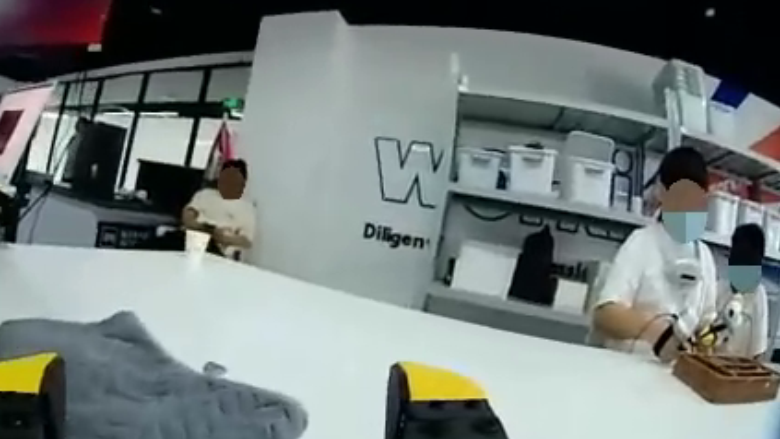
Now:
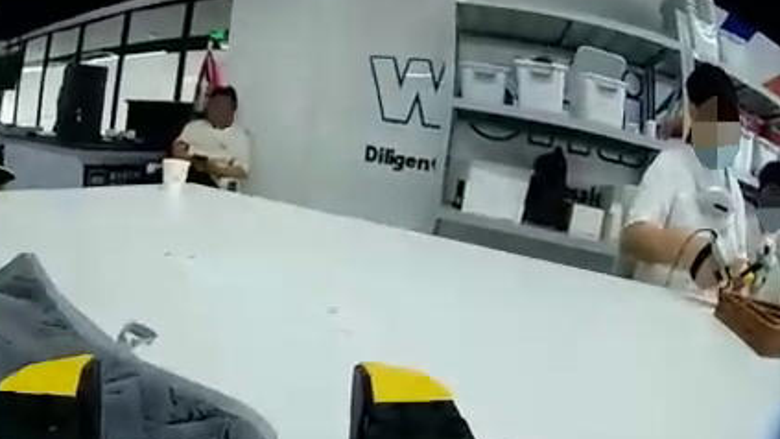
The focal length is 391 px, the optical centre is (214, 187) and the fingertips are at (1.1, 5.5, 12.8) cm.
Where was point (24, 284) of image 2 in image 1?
[131, 333]
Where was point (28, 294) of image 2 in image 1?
[133, 339]
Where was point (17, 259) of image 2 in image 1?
[118, 314]
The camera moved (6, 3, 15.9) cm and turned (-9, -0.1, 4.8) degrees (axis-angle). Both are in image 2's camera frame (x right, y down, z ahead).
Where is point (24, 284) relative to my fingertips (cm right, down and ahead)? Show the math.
Match in image 1: (131, 333)
Lens distortion: too large to triangulate
Depth ≈ 25.2 cm
Right of the camera ≈ -13.7 cm
Down from the camera ≈ 7.0 cm
From the fingertips = (right, down, depth) - fingertips = (-13.7, 7.0, 25.2) - (1.1, 5.5, 12.8) = (-14.8, 1.5, 12.4) cm
Is that point where the fingertips would close? no
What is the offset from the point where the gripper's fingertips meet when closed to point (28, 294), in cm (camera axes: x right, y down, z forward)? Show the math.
Match in image 1: (133, 339)
Lens distortion: too large to triangulate
Depth ≈ 24.8 cm
Right of the camera ≈ -13.2 cm
Down from the camera ≈ 7.6 cm
From the fingertips = (right, down, depth) - fingertips = (-13.2, 7.6, 24.8) - (1.1, 5.5, 12.8) = (-14.3, 2.1, 12.0) cm
Is that point where the fingertips would close? no
